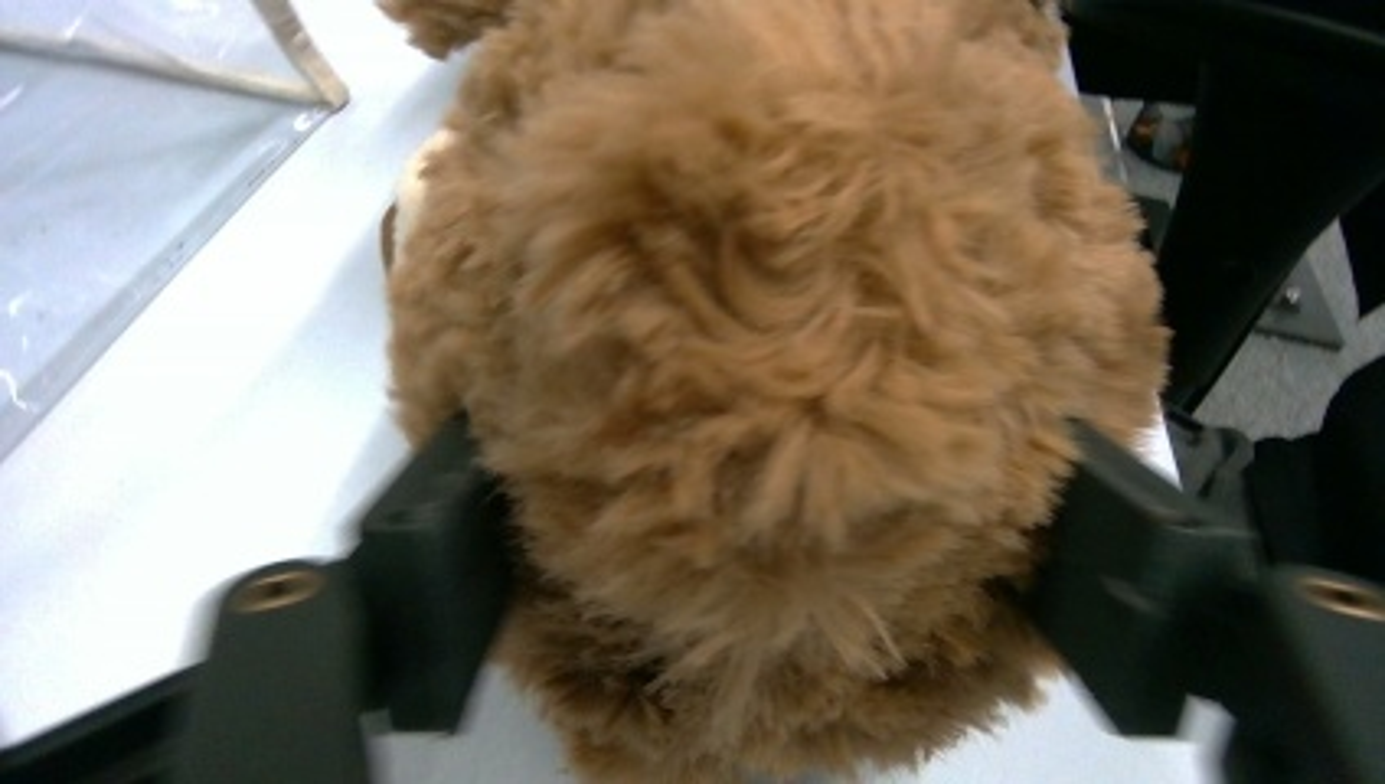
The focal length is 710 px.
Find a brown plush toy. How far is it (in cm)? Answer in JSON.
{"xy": [775, 289], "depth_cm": 6.5}
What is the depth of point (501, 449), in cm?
7.6
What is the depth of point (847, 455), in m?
0.06
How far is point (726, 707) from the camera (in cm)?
7.8
